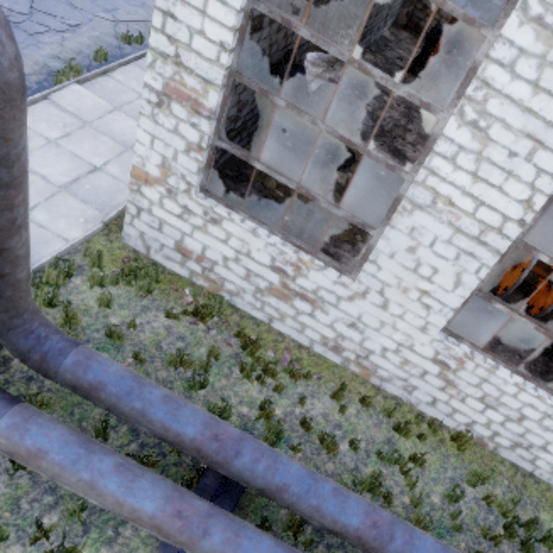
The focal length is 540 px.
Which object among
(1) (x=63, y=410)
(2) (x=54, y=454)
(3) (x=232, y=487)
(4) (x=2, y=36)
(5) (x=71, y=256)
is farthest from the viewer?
(5) (x=71, y=256)

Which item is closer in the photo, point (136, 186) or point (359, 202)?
point (136, 186)

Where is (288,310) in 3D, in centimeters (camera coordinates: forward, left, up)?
(962, -27, -63)

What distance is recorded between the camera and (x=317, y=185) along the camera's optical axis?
1251 centimetres

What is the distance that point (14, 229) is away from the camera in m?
6.02

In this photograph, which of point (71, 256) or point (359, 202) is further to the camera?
point (359, 202)

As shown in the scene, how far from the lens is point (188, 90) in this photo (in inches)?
317

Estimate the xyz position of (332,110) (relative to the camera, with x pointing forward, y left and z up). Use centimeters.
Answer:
(1584, -172, 468)

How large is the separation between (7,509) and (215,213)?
495cm

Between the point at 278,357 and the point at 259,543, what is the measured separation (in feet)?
12.8

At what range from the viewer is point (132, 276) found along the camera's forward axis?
9.57 meters

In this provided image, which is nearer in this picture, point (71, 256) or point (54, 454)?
point (54, 454)

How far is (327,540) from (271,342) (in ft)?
11.6

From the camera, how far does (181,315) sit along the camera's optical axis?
9.63 metres

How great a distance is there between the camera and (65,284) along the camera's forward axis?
930cm

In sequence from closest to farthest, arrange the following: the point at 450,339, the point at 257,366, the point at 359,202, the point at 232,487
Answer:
the point at 232,487 → the point at 450,339 → the point at 257,366 → the point at 359,202

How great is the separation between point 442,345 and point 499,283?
4.26 metres

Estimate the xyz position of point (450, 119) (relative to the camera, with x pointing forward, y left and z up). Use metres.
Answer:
(6.60, -2.19, 1.92)

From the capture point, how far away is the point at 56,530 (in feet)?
22.3

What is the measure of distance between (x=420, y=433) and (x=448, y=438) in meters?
0.73

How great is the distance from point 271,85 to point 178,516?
31.1ft

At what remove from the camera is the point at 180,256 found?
10.00 meters

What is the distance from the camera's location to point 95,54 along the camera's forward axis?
14.1 meters
